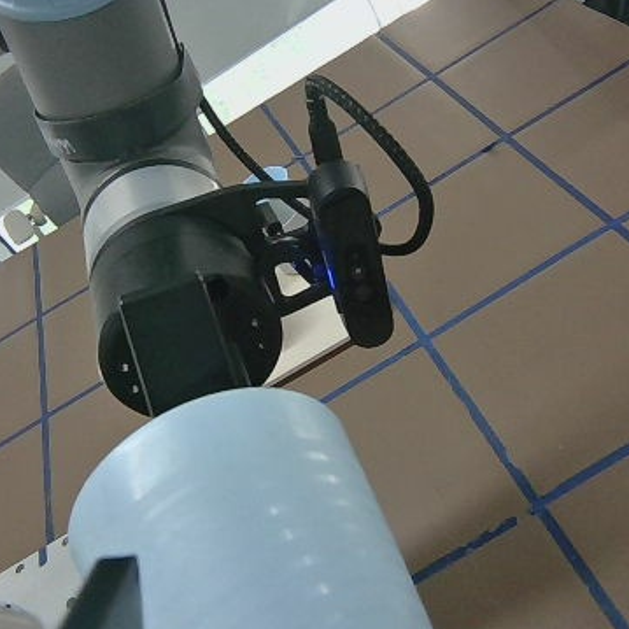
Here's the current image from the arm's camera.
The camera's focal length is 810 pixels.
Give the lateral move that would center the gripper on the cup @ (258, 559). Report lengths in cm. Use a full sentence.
The left-right offset of the cup @ (258, 559) with respect to the end effector is 2.7 centimetres left.
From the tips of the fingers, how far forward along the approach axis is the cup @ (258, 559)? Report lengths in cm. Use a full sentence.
Along where the gripper points, the separation between its tips and the cup @ (258, 559) is 3.1 centimetres.
